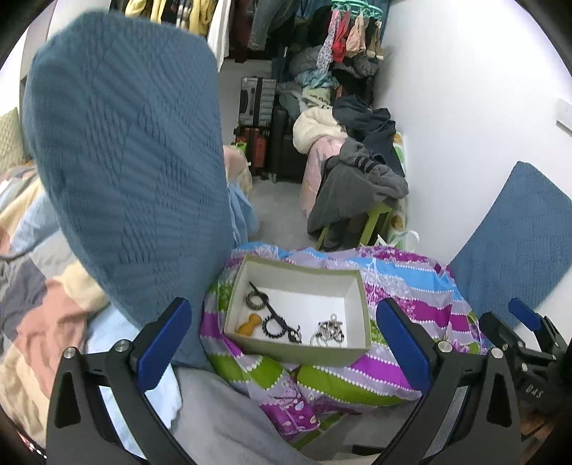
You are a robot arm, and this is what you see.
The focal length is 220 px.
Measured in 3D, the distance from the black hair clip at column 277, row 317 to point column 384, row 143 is 41.4 inches.
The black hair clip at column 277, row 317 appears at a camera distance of 17.1 inches.
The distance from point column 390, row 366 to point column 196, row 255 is 17.2 inches.
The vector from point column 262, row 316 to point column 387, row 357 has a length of 11.4 inches.
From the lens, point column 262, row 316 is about 17.5 inches away.
